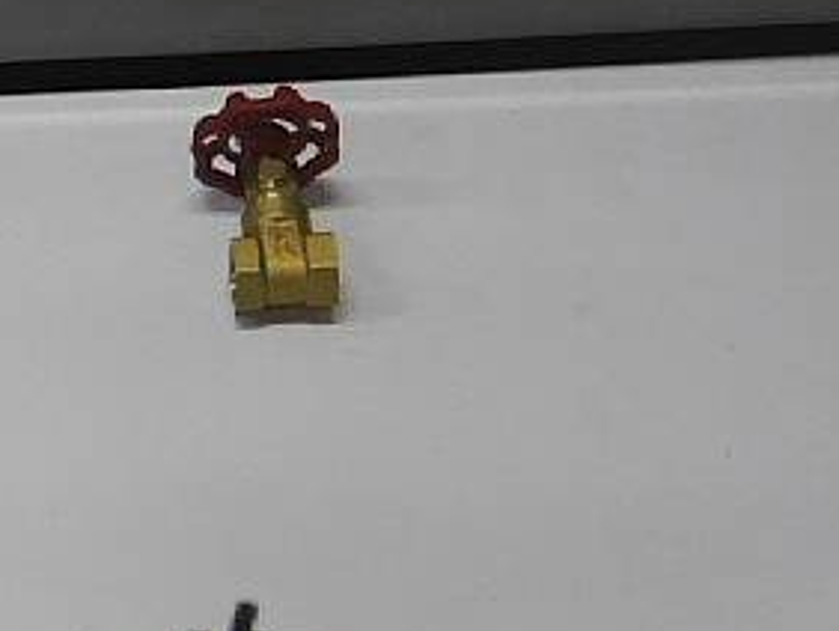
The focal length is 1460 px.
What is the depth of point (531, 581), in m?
0.406
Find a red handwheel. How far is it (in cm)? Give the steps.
Pixel: (287, 126)
Endpoints: (195, 150), (336, 131)
Apparent size = √((336 − 195)² + (150 − 131)²) = 142 px
Physical size ≈ 4.8 cm
Distance from the camera = focal length × physical size / apparent size = 1460 × 4.8 / 142 = 49.4 cm
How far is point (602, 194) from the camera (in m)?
0.518
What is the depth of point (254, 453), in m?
0.438
